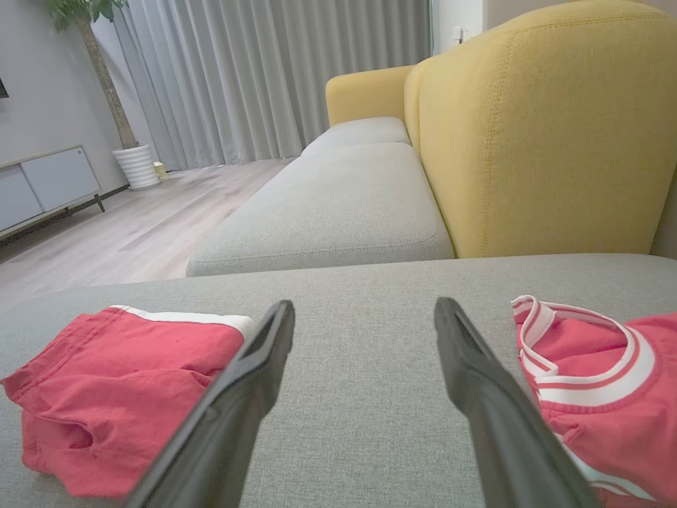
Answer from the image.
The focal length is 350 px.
- estimated depth of the pale plank floor seen at (139, 212): 2642 mm
- range to the spot at pixel (645, 335): 237 mm
- distance the rounded mustard-yellow backrest seen at (543, 128) to the grey seat cushion seen at (330, 212): 432 mm
- the spot at pixel (181, 84) / the pale plank floor seen at (139, 212) distance: 1801 mm
- the grey seat cushion seen at (330, 212) z distance from camera: 776 mm
